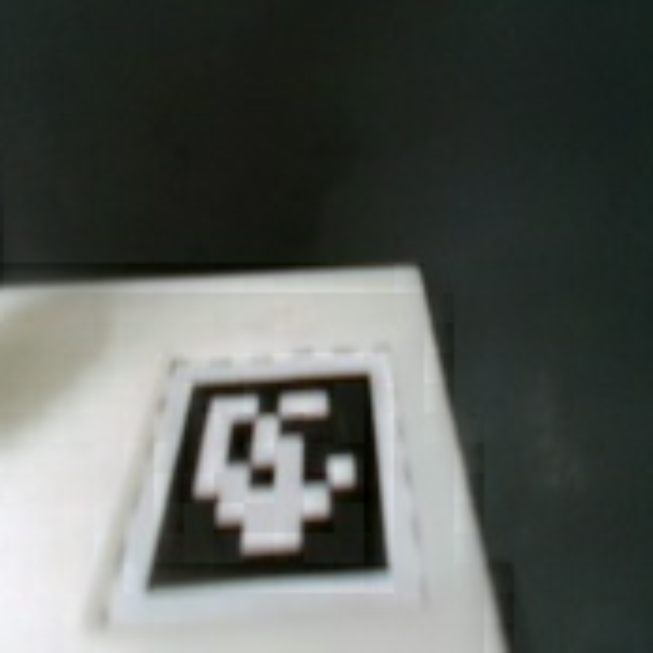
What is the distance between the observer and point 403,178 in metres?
0.124

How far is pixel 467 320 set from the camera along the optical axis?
0.433 feet

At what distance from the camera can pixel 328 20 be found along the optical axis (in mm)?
116

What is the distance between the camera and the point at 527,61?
11.8 cm

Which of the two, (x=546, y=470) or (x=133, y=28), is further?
(x=546, y=470)

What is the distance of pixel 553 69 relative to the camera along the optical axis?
0.388 ft

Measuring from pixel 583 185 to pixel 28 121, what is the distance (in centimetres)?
11.5

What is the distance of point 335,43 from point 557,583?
94mm

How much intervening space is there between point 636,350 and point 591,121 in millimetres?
34

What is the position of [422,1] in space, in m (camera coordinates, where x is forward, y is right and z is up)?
(0.115, 0.019, 0.036)

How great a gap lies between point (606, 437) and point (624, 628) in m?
0.034

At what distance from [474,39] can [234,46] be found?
48 millimetres

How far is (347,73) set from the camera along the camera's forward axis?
0.389ft

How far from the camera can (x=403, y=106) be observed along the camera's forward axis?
120mm

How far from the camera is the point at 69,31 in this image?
11.7 cm

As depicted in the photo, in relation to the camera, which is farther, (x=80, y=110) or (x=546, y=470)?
(x=546, y=470)

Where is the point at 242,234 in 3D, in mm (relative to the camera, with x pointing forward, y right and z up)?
(127, -18, 11)

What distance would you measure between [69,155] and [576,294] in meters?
0.110

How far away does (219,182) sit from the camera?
12.4cm

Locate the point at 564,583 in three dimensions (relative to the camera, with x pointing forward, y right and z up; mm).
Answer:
(150, 60, -36)
